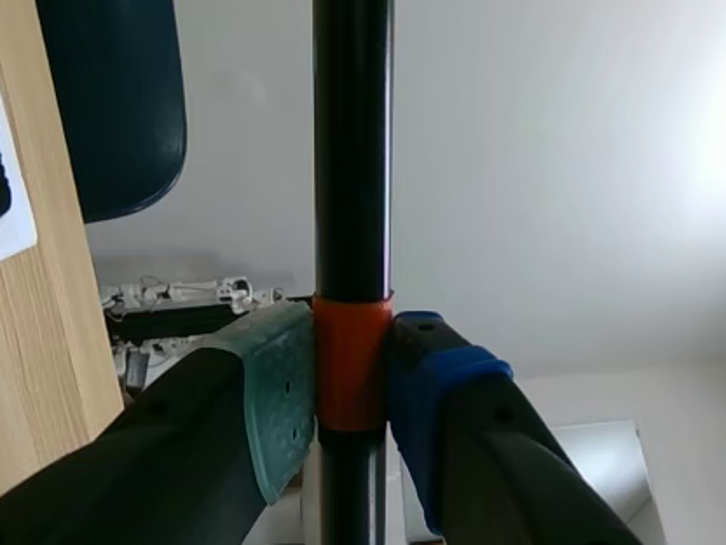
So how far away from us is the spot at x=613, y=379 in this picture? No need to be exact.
262 cm from the camera.
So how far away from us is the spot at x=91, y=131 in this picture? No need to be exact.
64 cm from the camera.
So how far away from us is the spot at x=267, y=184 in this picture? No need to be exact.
179 cm from the camera.
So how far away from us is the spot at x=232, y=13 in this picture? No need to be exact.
141 cm from the camera.
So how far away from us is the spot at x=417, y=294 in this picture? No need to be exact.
219 cm from the camera.
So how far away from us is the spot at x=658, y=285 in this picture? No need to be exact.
217 cm from the camera.
